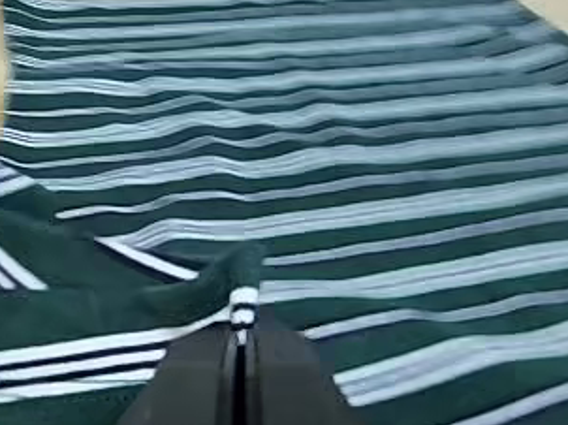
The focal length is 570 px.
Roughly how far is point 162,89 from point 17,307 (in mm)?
143

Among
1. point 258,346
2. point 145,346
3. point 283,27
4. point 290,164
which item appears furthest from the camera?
point 283,27

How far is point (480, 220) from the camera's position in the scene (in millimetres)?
196

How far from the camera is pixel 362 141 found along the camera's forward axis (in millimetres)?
244

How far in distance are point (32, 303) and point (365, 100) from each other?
179 mm

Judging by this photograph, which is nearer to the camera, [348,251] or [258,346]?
[258,346]

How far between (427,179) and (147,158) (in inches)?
4.23

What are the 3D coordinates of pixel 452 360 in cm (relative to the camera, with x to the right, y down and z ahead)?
(4.4, 3.9, 15.0)

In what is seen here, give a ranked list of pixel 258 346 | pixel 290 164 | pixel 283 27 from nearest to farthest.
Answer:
pixel 258 346, pixel 290 164, pixel 283 27

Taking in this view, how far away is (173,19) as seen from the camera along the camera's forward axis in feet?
1.034

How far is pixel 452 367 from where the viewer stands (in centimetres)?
14.9

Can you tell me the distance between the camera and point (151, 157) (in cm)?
22.1

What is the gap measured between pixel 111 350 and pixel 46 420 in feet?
0.072

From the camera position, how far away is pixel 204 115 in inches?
9.68

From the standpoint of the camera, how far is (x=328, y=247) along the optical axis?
17.9 centimetres

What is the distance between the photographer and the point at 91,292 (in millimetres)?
148

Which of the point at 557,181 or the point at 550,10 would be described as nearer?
the point at 557,181

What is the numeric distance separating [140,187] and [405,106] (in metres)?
0.135

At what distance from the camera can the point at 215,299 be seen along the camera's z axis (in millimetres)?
150

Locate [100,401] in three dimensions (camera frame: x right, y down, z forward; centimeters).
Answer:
(-4.2, 4.3, 12.3)

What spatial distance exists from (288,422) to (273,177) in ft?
0.461

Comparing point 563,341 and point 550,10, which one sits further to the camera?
point 550,10

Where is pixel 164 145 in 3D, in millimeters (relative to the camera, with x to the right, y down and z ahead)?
(-48, -27, 228)
